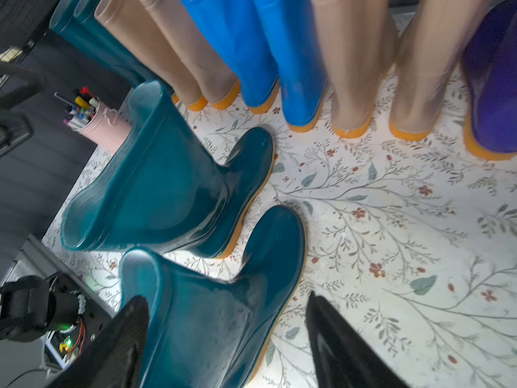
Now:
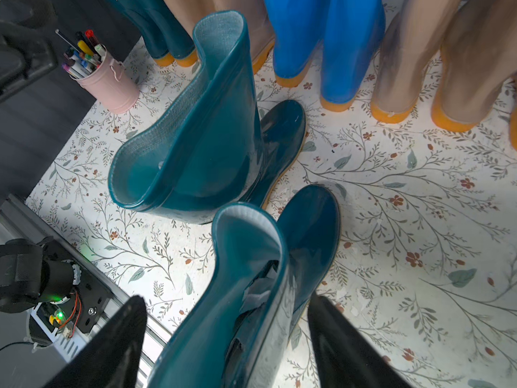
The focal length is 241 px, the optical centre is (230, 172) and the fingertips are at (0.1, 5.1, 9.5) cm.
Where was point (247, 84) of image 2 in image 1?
[180, 132]
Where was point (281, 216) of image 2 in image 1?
[251, 237]
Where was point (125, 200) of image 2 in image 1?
[73, 243]
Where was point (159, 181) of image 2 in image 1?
[94, 227]
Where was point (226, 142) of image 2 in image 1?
[165, 183]
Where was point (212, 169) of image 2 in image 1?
[156, 207]
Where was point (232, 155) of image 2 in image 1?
[178, 192]
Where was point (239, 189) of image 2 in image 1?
[202, 217]
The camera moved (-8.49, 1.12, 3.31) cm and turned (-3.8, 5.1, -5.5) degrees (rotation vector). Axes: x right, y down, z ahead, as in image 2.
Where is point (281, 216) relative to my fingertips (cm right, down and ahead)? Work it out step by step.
Same point in image 1: (251, 237)
Lens distortion: small
Without the rotation = (251, 237) rotated by (3.8, -5.1, 5.5) degrees = (224, 221)
Shift in x = 224 - 281 = -57 px
Pixels from centre = 224 - 230 = -6 px
Depth = (focal length * move right - pixels from centre * move ahead) / shift = (241 * (-8.49) - (-6) * 3.31) / (-57) = (-2046.09 - (-19.86)) / (-57) = -2026.23 / (-57) = 35.5 cm
Right of the camera: about 7.6 cm
Down from the camera: about 6.0 cm
Offset = (right, down, depth) - fingertips = (7.6, 6.0, 35.5) - (0.1, 5.1, 9.5) = (7.5, 0.9, 26.0) cm
Between the fingers? no
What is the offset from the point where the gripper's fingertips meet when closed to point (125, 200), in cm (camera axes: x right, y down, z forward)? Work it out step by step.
Same point in image 1: (73, 243)
Lens distortion: small
Without the rotation = (73, 243) rotated by (3.8, -5.1, 5.5) degrees = (38, 213)
Shift in x = 38 - 125 = -87 px
Pixels from centre = 38 - 230 = -192 px
Depth = (focal length * move right - pixels from centre * move ahead) / shift = (241 * (-8.49) - (-192) * 3.31) / (-87) = (-2046.09 - (-635.52)) / (-87) = -1410.57 / (-87) = 16.2 cm
Right of the camera = (x - centre x) * depth / focal length = (125 - 230) * 16.2 / 241 = -7.1 cm
Down from the camera = (y - centre y) * depth / focal length = (200 - 172) * 16.2 / 241 = 1.9 cm
Offset = (right, down, depth) - fingertips = (-7.1, 1.9, 16.2) - (0.1, 5.1, 9.5) = (-7.2, -3.2, 6.7) cm
Between the fingers? no
